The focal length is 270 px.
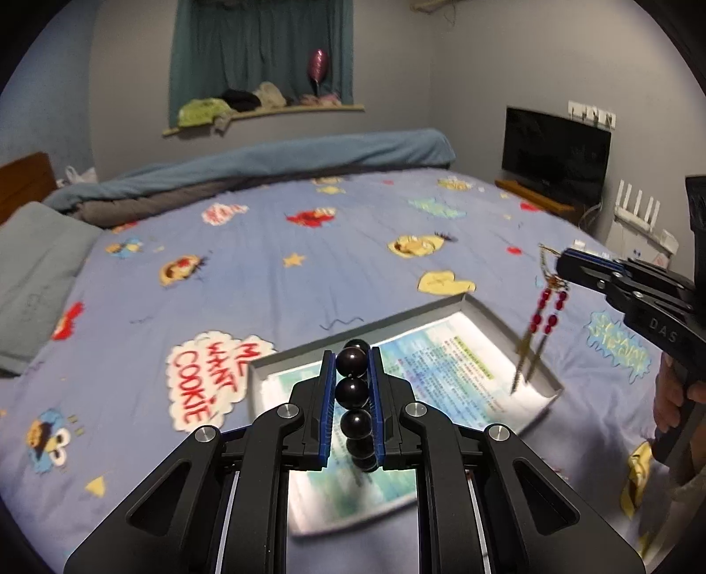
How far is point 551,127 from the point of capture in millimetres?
996

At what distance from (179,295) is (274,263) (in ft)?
0.628

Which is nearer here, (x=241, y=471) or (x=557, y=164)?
(x=241, y=471)

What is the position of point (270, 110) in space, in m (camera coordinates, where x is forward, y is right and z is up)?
(1.684, -0.639, 1.394)

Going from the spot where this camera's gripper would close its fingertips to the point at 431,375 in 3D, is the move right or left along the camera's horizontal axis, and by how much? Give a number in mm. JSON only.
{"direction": "right", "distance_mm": 90}

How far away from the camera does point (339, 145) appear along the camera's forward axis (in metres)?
1.004

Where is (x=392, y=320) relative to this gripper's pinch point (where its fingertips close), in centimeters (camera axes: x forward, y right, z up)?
(19.7, 4.8, 0.0)

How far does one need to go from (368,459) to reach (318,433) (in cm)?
7.9

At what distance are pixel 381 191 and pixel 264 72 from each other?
2221 millimetres

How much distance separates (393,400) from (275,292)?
14.59 inches

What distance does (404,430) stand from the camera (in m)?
0.072

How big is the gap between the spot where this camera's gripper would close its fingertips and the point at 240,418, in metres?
0.192

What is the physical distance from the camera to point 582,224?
3.470ft

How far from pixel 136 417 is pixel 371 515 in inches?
11.10

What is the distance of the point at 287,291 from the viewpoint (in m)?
0.428

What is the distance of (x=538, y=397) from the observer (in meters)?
0.243

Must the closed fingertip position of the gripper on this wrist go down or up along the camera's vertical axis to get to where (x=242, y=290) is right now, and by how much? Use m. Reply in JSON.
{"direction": "up", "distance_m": 0.037}

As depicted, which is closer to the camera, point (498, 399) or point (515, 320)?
point (498, 399)

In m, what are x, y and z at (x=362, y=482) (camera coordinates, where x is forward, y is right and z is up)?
(0.199, 0.008, -0.170)

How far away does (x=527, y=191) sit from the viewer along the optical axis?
124.8 centimetres

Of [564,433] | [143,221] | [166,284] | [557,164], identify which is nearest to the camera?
[564,433]

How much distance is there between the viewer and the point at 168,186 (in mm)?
769

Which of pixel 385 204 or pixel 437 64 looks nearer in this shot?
pixel 385 204

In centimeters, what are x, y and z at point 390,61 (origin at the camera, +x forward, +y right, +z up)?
(169.9, 32.2, 197.9)

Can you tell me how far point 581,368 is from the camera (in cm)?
26.2

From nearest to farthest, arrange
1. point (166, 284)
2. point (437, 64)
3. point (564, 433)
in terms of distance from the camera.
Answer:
point (564, 433)
point (166, 284)
point (437, 64)

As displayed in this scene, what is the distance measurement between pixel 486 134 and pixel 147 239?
2066 millimetres
